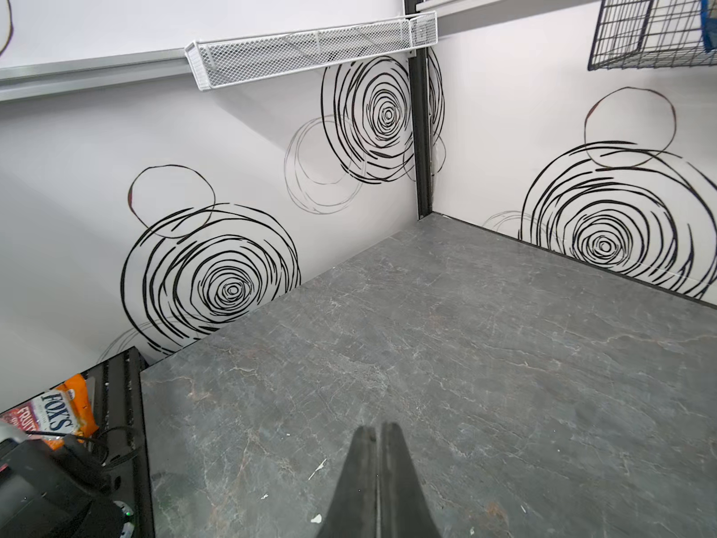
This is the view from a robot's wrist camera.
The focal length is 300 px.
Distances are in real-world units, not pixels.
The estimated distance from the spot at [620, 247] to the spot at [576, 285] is 12 centimeters.
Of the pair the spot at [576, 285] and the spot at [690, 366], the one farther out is the spot at [576, 285].
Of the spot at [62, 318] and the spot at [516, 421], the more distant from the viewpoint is the spot at [62, 318].
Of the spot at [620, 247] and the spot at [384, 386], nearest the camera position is the spot at [384, 386].
